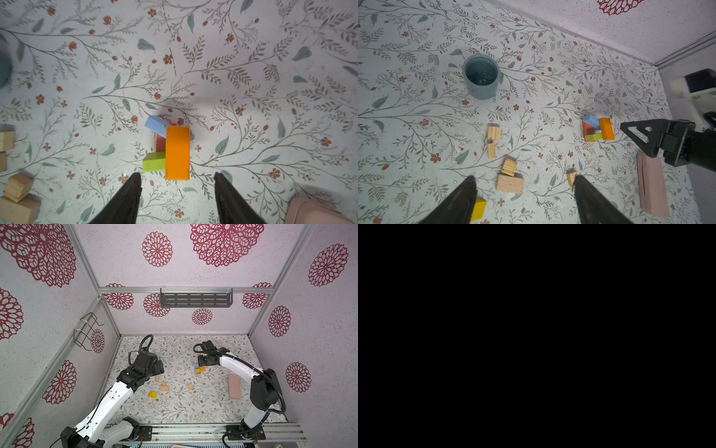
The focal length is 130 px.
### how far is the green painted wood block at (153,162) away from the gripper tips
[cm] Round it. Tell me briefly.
About 8 centimetres from the green painted wood block at (153,162).

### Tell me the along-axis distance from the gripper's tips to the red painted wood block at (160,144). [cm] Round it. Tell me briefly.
9 centimetres along the approach axis.

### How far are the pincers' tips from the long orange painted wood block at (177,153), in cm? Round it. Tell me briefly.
5 centimetres from the fingertips.

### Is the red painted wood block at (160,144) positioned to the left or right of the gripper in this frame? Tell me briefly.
Left.

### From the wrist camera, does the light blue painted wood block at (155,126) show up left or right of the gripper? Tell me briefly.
My answer: left.

